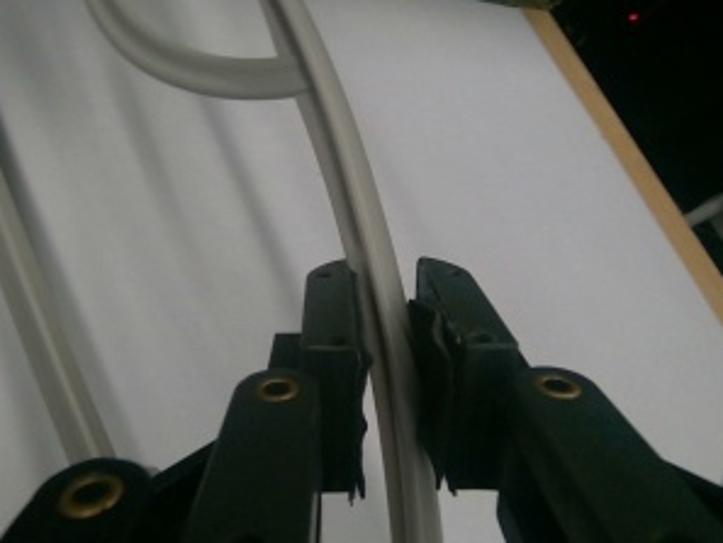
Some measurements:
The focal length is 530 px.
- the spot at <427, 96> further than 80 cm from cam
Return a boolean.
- False
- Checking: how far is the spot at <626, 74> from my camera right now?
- 1.632 m.
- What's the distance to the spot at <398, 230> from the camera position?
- 0.269 m.
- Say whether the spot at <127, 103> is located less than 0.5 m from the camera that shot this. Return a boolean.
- True
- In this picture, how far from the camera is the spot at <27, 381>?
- 0.158 m.
